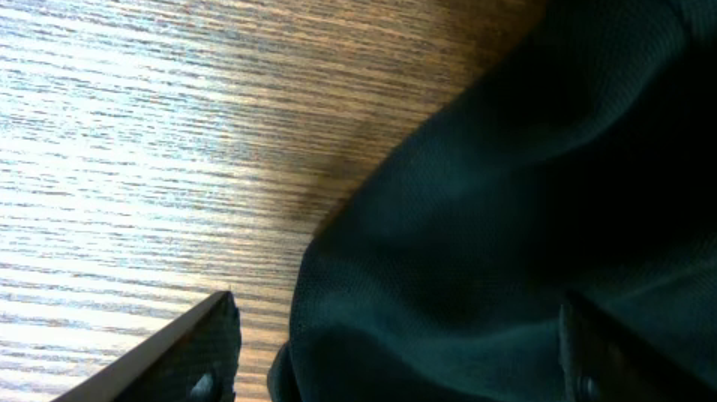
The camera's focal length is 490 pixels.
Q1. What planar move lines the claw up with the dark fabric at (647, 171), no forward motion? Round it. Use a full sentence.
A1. Along its own axes, the gripper should go toward the dark fabric at (647, 171) by 5 centimeters to the right and 2 centimeters up.

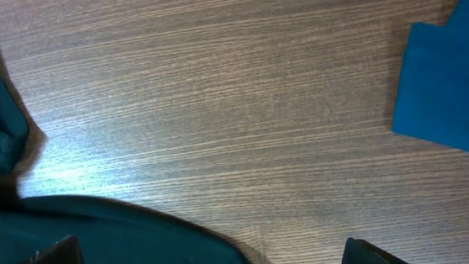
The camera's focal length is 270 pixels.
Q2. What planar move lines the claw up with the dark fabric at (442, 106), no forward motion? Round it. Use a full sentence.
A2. Along its own axes, the gripper should go toward the dark fabric at (442, 106) by 16 centimeters to the right and 2 centimeters up.

